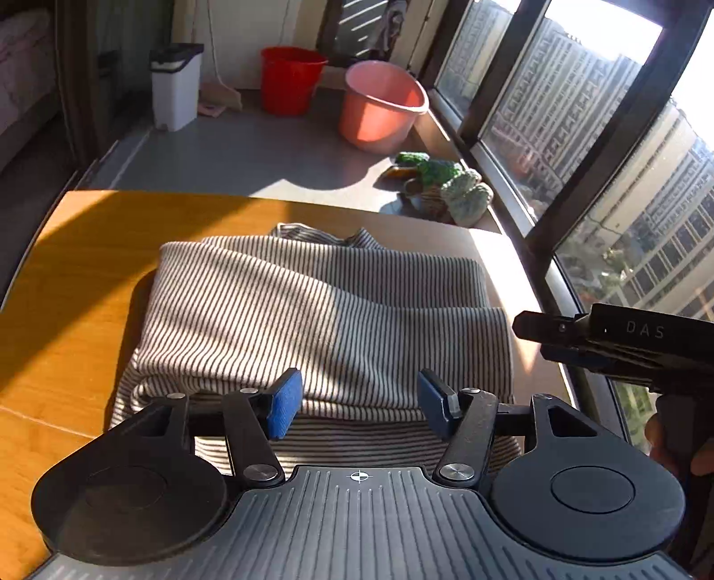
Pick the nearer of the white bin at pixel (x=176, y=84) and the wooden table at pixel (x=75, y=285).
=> The wooden table
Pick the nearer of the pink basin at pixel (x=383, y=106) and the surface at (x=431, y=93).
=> The pink basin at pixel (x=383, y=106)
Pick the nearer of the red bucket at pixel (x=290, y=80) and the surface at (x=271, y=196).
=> The surface at (x=271, y=196)
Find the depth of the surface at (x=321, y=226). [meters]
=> 0.319 m
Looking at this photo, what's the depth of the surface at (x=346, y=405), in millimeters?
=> 185 mm
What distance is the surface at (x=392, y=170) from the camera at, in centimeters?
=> 125.9 cm
